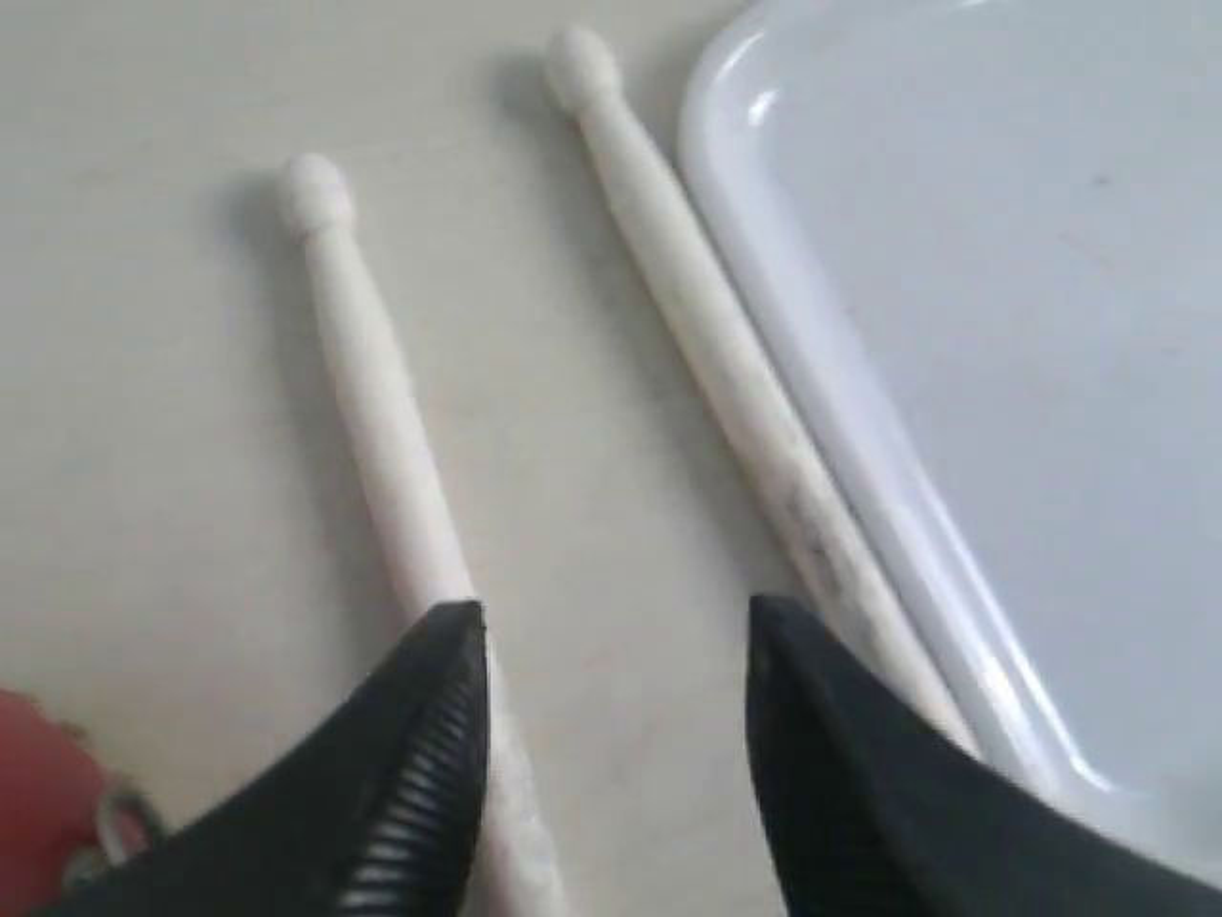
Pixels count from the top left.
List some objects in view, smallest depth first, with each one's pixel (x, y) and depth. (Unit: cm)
- white drumstick: [369, 371]; 18.5 cm
- white drumstick: [650, 207]; 19.5 cm
- white plastic tray: [976, 247]; 19.7 cm

